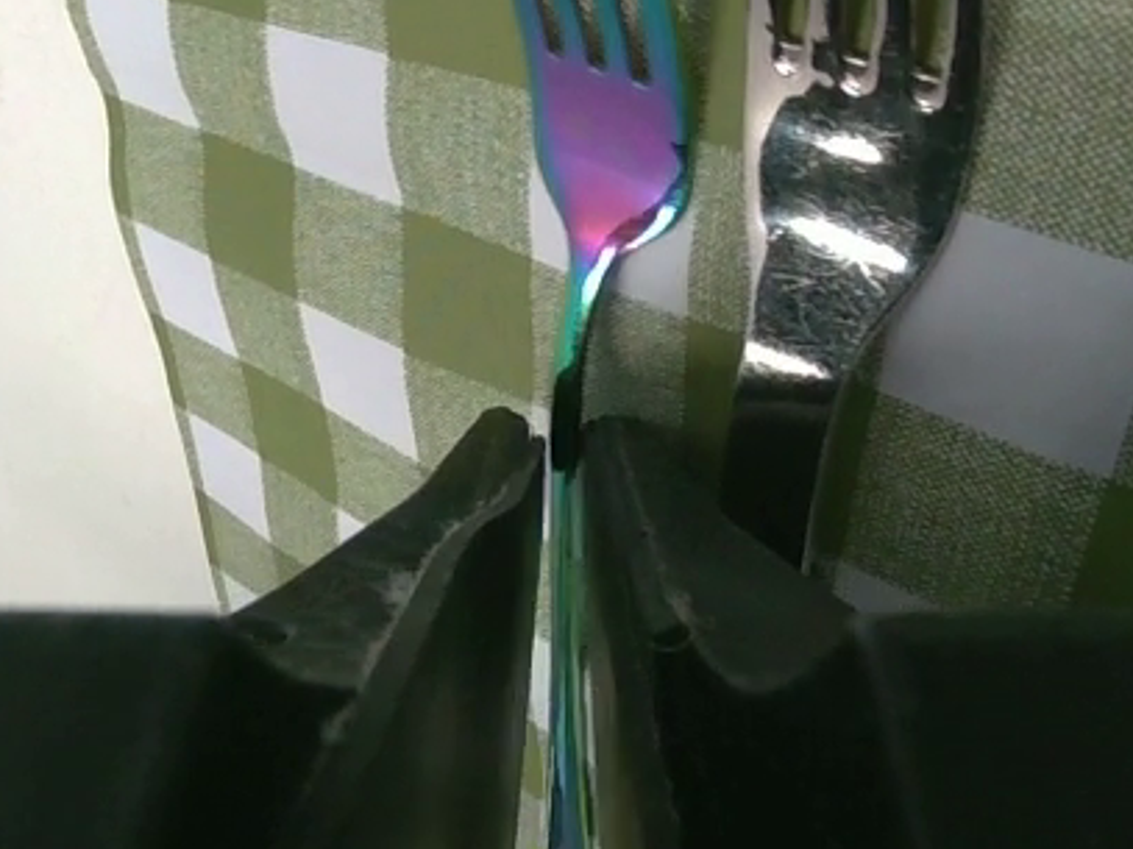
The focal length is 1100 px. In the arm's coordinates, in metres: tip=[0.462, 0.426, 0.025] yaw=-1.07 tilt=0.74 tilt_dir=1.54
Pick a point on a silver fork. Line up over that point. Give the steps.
Silver fork: at (853, 190)
Where the gripper would land: (561, 428)
Gap right in the picture: about 0.036 m
Gap up in the picture: about 0.044 m
Picture right, in the arm's axes = (cos(yaw), sin(yaw)) = (cos(-1.07), sin(-1.07)) = (0.480, -0.877)
Picture up, in the arm's axes = (-sin(yaw), cos(yaw)) = (0.877, 0.480)
Move = gap right * picture right + gap up * picture up = 0.036 * (0.480, -0.877) + 0.044 * (0.877, 0.480) = (0.056, -0.010) m
Goal = tip + move = (0.462, 0.426) + (0.056, -0.010) = (0.518, 0.416) m
Distance to move = sqrt(0.056^2 + (-0.010)^2) = 0.057 m
Already lined up (within 0.02 m)? 0.057 >= 0.02, so no
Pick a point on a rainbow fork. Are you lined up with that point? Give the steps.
Rainbow fork: at (602, 107)
Where the gripper would land: (561, 428)
Gap right in the picture: about 0.005 m
Gap up in the picture: about 0.046 m
Picture right, in the arm's axes = (cos(yaw), sin(yaw)) = (cos(-1.07), sin(-1.07)) = (0.480, -0.877)
Picture up, in the arm's axes = (-sin(yaw), cos(yaw)) = (0.877, 0.480)
Move = gap right * picture right + gap up * picture up = 0.005 * (0.480, -0.877) + 0.046 * (0.877, 0.480) = (0.043, 0.018) m
Goal = tip + move = (0.462, 0.426) + (0.043, 0.018) = (0.505, 0.444) m
Distance to move = sqrt(0.043^2 + 0.018^2) = 0.047 m
Lined up (within 0.02 m)? 0.047 >= 0.02, so no
